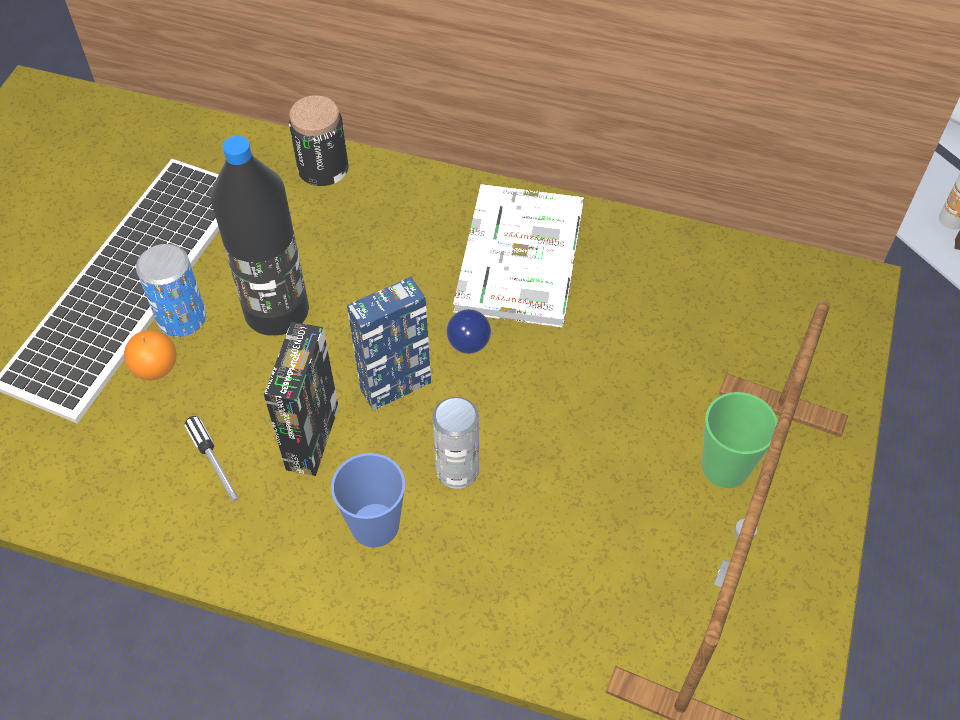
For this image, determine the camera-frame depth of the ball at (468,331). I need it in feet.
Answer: 4.8
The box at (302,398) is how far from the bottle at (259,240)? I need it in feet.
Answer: 0.7
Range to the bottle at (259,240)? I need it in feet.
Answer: 4.5
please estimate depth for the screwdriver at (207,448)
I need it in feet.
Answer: 4.7
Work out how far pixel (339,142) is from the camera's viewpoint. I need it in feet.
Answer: 5.3
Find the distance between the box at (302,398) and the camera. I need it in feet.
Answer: 4.2
